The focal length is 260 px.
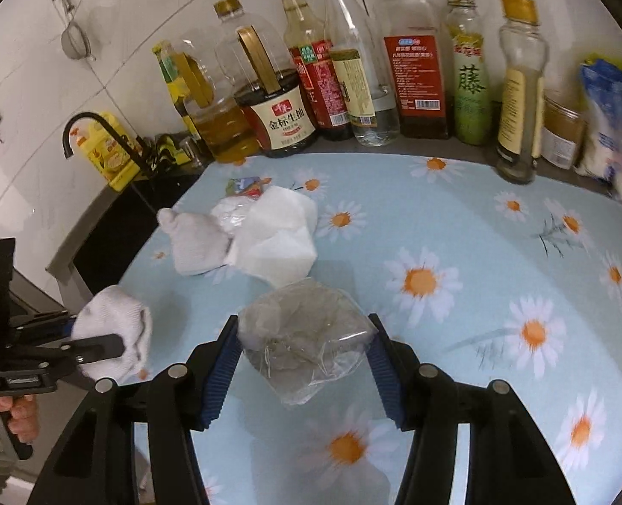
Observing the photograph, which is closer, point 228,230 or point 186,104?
point 228,230

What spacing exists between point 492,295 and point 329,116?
0.30 m

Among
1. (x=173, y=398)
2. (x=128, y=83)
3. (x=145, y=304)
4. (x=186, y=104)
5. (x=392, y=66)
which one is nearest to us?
(x=173, y=398)

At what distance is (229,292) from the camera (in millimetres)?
254

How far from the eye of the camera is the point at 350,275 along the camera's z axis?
0.728 ft

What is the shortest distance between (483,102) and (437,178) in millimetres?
120

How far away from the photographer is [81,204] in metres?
0.57

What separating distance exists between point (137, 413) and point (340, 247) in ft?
0.69

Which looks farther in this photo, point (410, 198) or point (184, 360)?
point (410, 198)

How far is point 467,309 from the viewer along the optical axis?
169 millimetres

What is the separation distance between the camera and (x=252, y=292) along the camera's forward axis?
245mm

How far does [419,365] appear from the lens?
0.08 meters

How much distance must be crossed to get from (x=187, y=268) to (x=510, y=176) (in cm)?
36.6

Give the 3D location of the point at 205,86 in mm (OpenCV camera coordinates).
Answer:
(-161, -261, 328)

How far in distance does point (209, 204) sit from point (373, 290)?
0.918ft

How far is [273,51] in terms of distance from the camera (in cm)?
29.7

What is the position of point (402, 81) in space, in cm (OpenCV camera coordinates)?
(11.1, -20.5, 25.3)

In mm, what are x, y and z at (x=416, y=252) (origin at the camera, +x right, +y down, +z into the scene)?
(91, 0, 214)

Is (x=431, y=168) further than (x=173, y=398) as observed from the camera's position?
Yes

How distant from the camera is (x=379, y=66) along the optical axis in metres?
0.25

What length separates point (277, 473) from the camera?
0.450 ft

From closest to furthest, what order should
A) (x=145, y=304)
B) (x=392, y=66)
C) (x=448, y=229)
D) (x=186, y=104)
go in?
(x=448, y=229) → (x=392, y=66) → (x=145, y=304) → (x=186, y=104)

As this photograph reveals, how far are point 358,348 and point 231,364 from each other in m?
0.05
